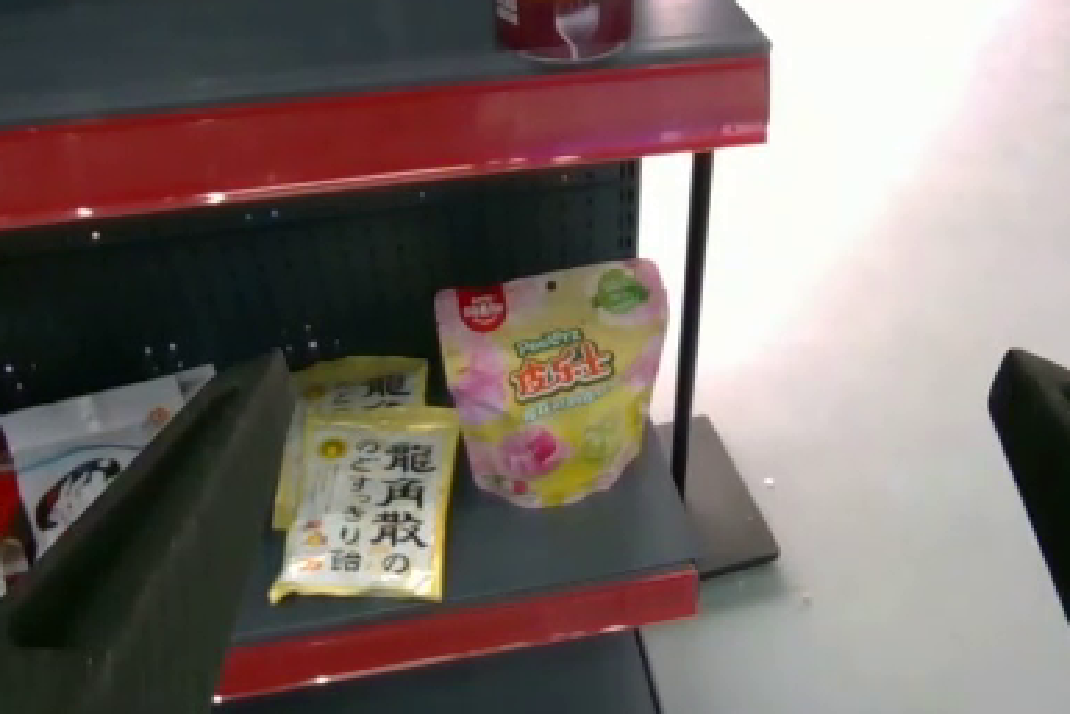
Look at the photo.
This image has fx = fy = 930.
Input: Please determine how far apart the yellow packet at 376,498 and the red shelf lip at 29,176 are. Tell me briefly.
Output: About 16.5 in, straight-line.
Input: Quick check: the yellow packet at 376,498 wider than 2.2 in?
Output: yep
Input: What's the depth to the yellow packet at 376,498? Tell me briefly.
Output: 30.5 in or so.
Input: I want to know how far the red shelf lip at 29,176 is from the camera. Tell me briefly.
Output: Looks like 15.7 in.
